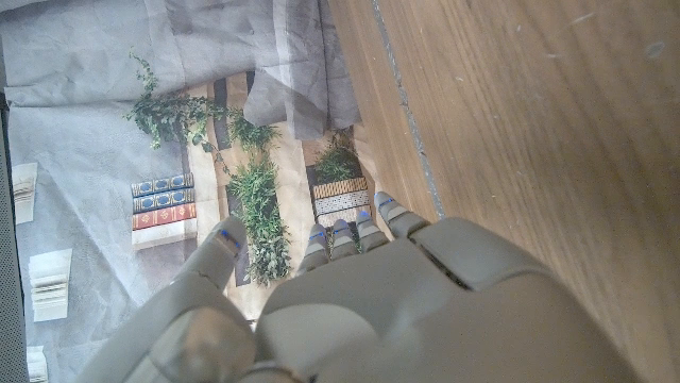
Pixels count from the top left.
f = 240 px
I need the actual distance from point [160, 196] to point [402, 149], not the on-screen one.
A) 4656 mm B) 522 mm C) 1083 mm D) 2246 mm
B)
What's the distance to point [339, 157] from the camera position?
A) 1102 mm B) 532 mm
B)
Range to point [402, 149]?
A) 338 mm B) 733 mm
A)
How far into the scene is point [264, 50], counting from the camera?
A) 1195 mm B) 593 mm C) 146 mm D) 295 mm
B)
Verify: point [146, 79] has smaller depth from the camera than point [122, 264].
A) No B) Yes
A)
